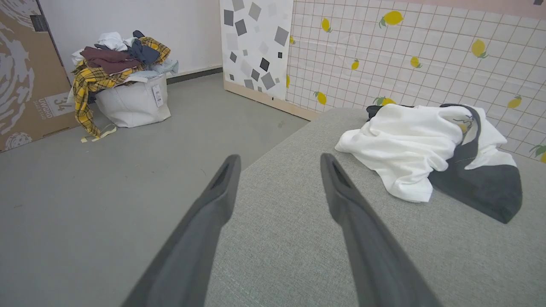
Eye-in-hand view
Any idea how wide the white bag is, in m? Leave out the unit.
0.224
